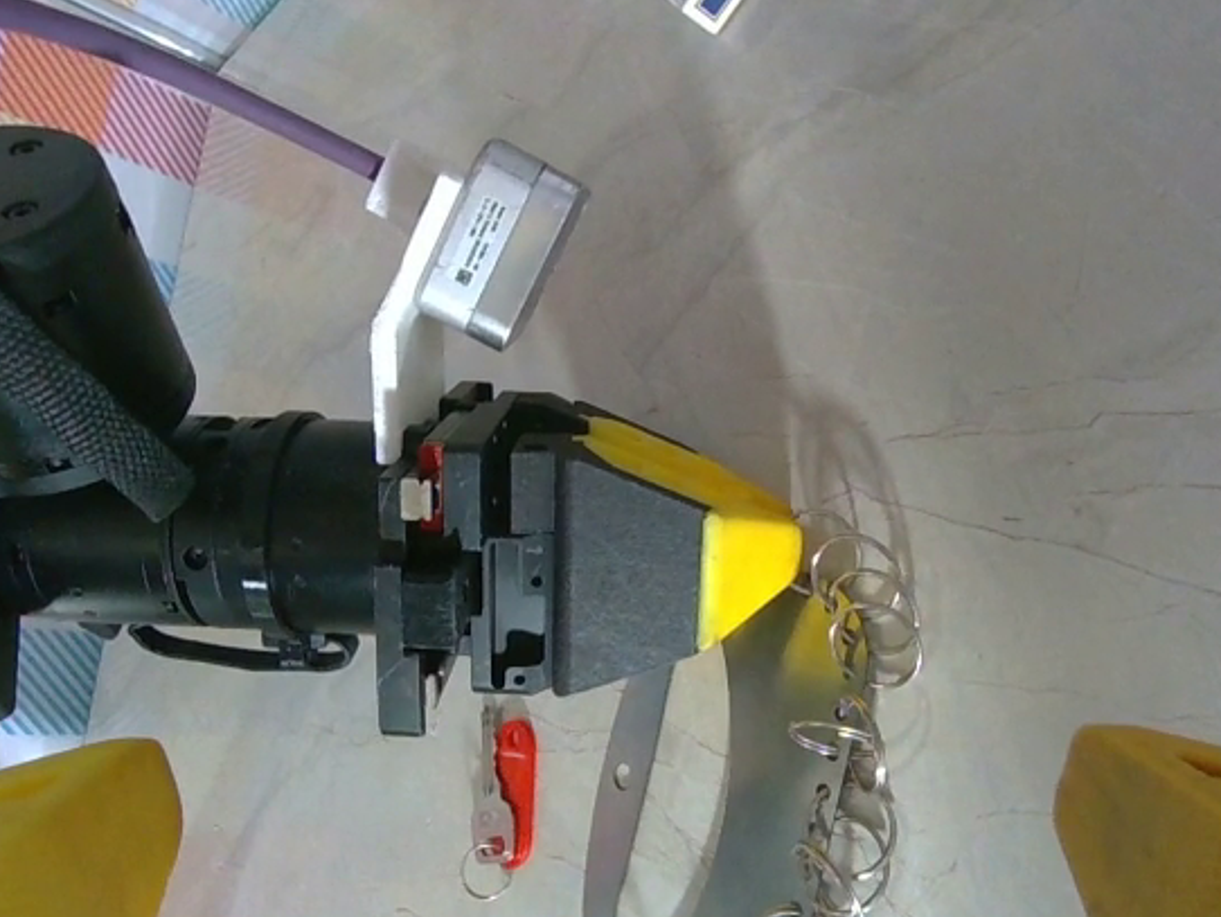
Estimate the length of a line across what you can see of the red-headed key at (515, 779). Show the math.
Real span ≈ 4.8 cm
Opposite edges: (515, 719), (515, 868)
Apparent span = 868 - 719 = 149 px
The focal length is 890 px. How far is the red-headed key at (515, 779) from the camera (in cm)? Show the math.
Depth = focal length * real span / apparent span = 890 * 4.8 / 149 = 28.7 cm
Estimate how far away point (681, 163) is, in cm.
31.3
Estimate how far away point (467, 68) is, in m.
0.452
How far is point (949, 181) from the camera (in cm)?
23.2
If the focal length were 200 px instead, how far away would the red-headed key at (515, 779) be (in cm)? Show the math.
Depth = focal length * real span / apparent span = 200 * 4.8 / 149 = 6.4 cm
